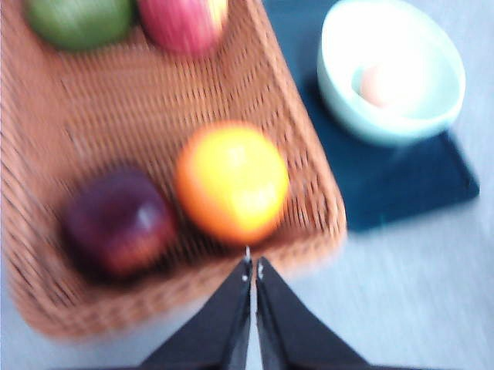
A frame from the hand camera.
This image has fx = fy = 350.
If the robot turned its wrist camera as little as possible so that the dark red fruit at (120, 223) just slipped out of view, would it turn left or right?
Right

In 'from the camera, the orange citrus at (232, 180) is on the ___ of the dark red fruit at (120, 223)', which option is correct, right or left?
Right

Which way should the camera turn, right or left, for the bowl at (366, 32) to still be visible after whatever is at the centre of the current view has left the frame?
Right

